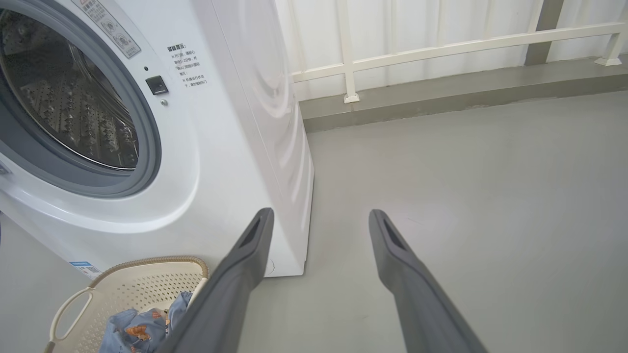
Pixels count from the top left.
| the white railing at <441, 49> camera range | 40 inches |
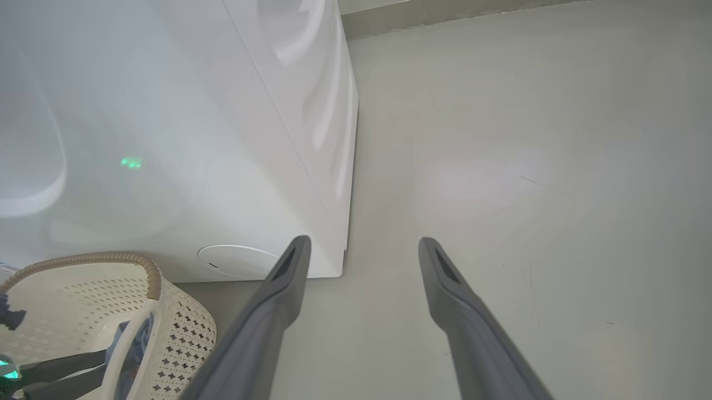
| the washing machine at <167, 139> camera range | 7 inches |
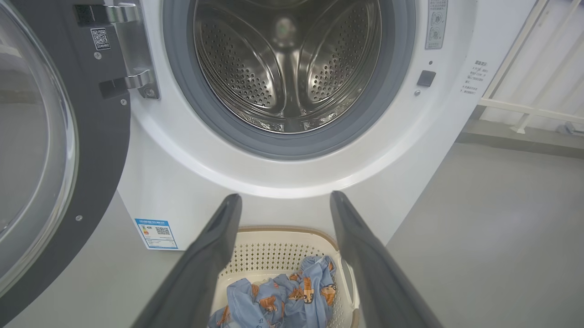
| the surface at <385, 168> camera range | 16 inches |
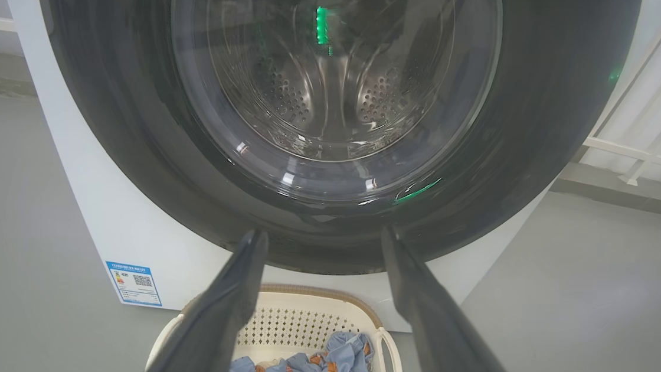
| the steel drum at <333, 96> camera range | 13 inches |
